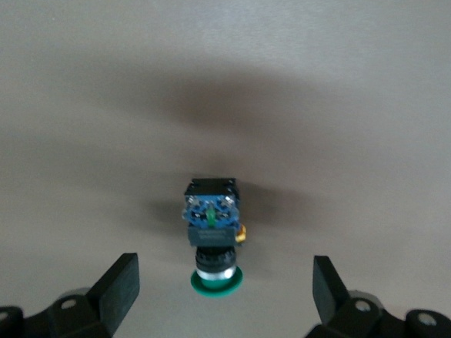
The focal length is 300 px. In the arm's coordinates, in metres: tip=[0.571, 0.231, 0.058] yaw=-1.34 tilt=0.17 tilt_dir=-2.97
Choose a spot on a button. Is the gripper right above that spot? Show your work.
Button: pixel (212, 226)
Where the gripper would land: (231, 229)
Offset right in the picture ≈ -0.013 m
Offset up in the picture ≈ 0.002 m
Picture right, in the arm's axes = (cos(yaw), sin(yaw)) = (cos(-1.34), sin(-1.34)) = (0.229, -0.973)
Picture up, in the arm's axes = (-sin(yaw), cos(yaw)) = (0.973, 0.229)
Move = offset right × picture right + offset up × picture up = -0.013 × (0.229, -0.973) + 0.002 × (0.973, 0.229) = (-0.001, 0.013) m
Goal = tip + move = (0.571, 0.231) + (-0.001, 0.013) = (0.570, 0.244) m
Length of the move = √((-0.001)² + 0.013²) = 0.013 m
Lined up (within 0.02 m)? 0.013 < 0.02, so yes
